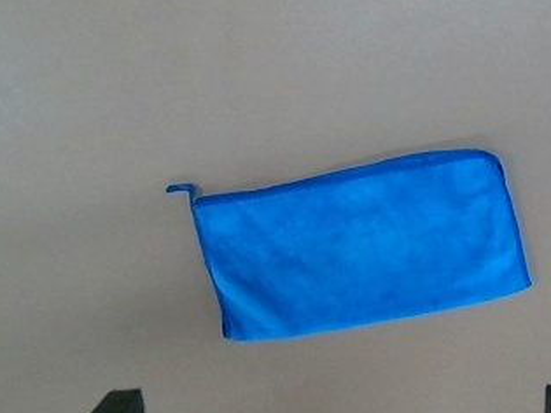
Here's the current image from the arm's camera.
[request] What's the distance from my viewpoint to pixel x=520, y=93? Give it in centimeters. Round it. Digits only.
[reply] 58
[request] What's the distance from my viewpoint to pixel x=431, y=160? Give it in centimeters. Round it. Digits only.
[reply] 60
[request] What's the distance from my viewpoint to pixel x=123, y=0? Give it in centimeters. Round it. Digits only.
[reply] 62
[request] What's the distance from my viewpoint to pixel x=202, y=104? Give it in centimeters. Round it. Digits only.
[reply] 63
